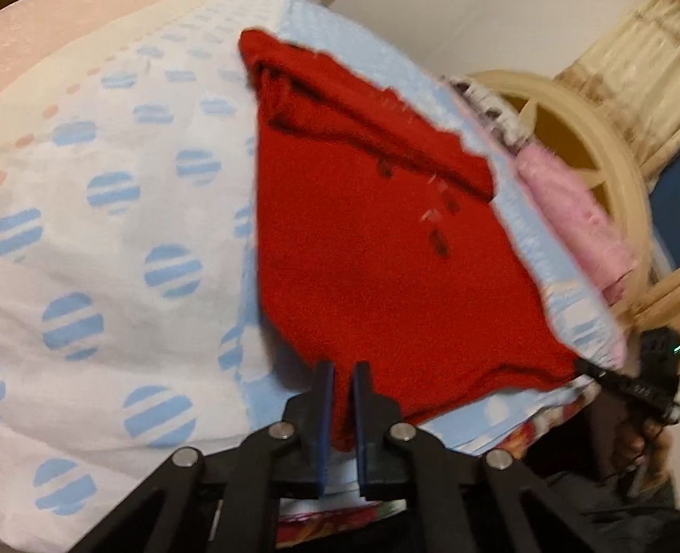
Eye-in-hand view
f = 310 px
Can you tell how much farther the camera is from the surface at (473, 39) than from the surface at (560, 148)? I need it in centimetres. Answer in JSON. Answer: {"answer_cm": 38.2}
Can you tell how much farther the camera is from the surface at (508, 225) than from the surface at (289, 251)? I need it in centimetres. Answer in JSON. Answer: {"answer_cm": 23.3}
Can you tell how much farther the camera is from the surface at (357, 158) than from the surface at (521, 420)? I need it in centimetres. Answer in JSON. Answer: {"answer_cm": 6.0}
Estimate the distance that separates the surface at (289, 251) and the surface at (357, 158). I need it in centimetres. Answer in JSON. Answer: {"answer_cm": 13.0}
